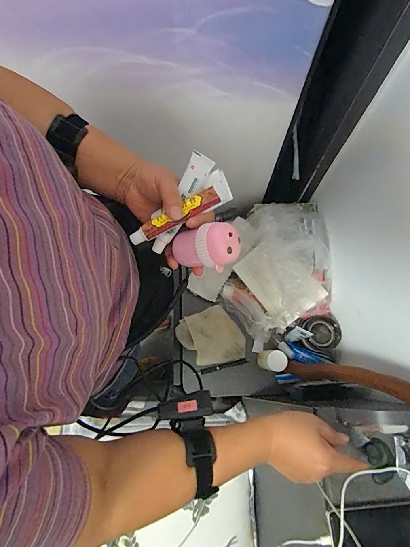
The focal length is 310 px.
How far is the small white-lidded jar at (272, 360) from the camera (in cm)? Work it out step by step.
Edges: (256, 361), (288, 361)
Actual size ≈ 7.4 cm
Size in pixels = 288 - 256 = 32 px
Depth = focal length * actual size / size in pixels = 310 * 7.4 / 32 = 71.7 cm
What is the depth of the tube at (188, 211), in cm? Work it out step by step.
Edges: (130, 241), (216, 193)
Actual size ≈ 11.4 cm
Size in pixels = sqrt((216 - 130)^2 + (241 - 193)^2) = 98 px
Depth = focal length * actual size / size in pixels = 310 * 11.4 / 98 = 36.1 cm
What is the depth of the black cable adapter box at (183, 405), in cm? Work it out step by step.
Edges: (158, 415), (211, 400)
Actual size ≈ 6.9 cm
Size in pixels = sqrt((211 - 158)^2 + (415 - 400)^2) = 55 px
Depth = focal length * actual size / size in pixels = 310 * 6.9 / 55 = 38.9 cm
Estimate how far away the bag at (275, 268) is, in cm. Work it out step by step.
Edges: (259, 204), (258, 350)
Actual size ≈ 35.6 cm
Size in pixels = sqrt((259 - 258)^2 + (350 - 204)^2) = 146 px
Depth = focal length * actual size / size in pixels = 310 * 35.6 / 146 = 75.6 cm
